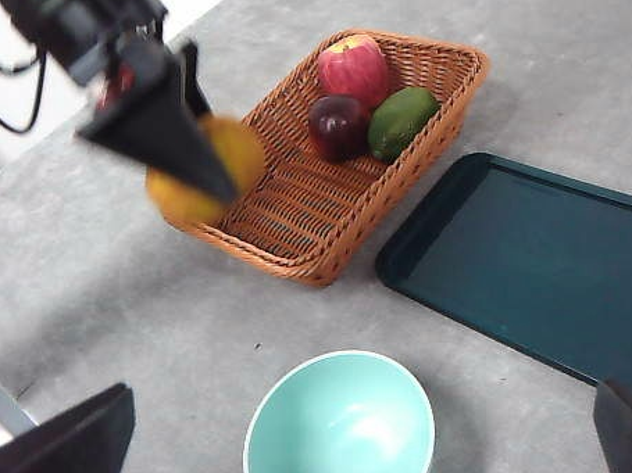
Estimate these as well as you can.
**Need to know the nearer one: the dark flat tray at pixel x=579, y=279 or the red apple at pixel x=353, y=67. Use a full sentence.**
Of the dark flat tray at pixel x=579, y=279 and the red apple at pixel x=353, y=67, the camera is closer to the dark flat tray.

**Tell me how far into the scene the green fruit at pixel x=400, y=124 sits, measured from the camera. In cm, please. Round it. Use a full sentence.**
The camera is separated from the green fruit at pixel x=400, y=124 by 55cm.

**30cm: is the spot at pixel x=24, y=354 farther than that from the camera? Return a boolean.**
True

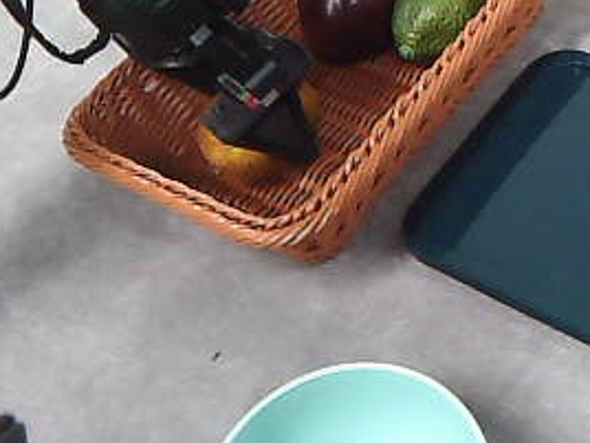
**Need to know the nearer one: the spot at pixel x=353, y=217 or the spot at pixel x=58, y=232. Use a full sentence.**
Of the spot at pixel x=353, y=217 and the spot at pixel x=58, y=232, the camera is closer to the spot at pixel x=353, y=217.

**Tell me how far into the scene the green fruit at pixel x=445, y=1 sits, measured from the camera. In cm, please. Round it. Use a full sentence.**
The camera is separated from the green fruit at pixel x=445, y=1 by 54cm.

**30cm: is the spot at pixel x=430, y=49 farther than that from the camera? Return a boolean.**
True

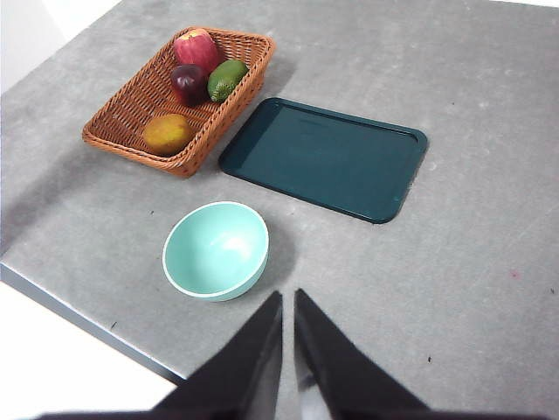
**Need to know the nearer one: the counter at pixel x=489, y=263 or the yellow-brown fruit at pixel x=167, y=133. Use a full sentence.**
Of the counter at pixel x=489, y=263 and the yellow-brown fruit at pixel x=167, y=133, the camera is closer to the counter.

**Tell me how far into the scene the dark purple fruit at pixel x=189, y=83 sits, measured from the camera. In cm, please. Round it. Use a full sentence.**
The camera is separated from the dark purple fruit at pixel x=189, y=83 by 61cm.

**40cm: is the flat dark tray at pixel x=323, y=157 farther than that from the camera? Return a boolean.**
True

